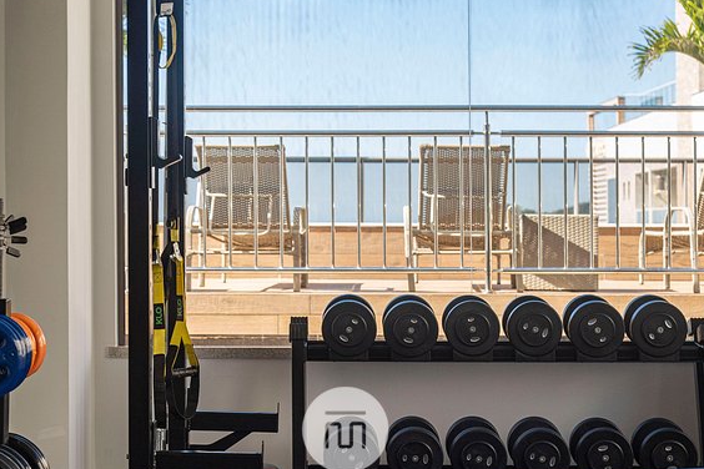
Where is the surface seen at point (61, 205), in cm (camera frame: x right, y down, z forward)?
(-111, -11, 326)

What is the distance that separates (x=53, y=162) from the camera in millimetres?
3259

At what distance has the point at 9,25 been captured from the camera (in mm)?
3243

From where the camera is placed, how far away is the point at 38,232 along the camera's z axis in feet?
10.7

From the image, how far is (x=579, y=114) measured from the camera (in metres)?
4.52

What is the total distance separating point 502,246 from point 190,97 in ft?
5.92

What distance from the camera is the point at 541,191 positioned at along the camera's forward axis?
14.5ft

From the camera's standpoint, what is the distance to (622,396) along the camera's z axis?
11.6ft

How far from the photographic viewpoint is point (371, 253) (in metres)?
4.77

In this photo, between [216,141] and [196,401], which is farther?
[216,141]

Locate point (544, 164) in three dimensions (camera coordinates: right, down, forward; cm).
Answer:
(101, -37, 447)

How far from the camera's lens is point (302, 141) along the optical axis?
14.4 ft

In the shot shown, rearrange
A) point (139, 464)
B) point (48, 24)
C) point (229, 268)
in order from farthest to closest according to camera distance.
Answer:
point (229, 268)
point (48, 24)
point (139, 464)

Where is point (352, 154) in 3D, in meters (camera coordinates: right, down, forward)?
(0.00, -0.43, 4.52)

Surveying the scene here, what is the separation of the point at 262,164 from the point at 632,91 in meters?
1.94

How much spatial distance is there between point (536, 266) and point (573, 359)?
1300 millimetres

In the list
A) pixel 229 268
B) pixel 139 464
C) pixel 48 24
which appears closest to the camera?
pixel 139 464

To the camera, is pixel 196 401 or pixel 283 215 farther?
pixel 283 215

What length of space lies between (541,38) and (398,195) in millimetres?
1129

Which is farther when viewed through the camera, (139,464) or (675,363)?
(675,363)

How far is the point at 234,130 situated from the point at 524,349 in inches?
72.3

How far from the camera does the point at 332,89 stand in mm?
4411

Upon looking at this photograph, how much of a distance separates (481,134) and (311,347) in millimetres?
1567
